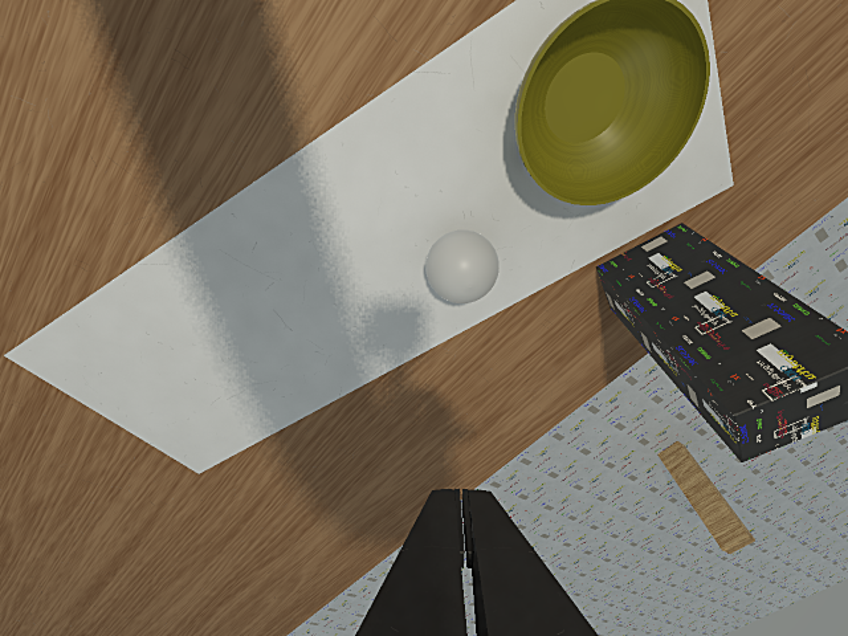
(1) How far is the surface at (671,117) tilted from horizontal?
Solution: 60 deg
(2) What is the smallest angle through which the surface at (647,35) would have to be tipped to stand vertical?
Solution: 44 deg
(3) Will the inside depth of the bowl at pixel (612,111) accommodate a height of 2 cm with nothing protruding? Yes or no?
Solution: yes
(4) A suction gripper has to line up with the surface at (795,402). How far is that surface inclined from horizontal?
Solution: 0 deg
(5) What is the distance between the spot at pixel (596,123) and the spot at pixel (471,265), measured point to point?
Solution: 14 cm
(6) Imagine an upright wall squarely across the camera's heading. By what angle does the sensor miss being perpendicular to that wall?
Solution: 36 deg
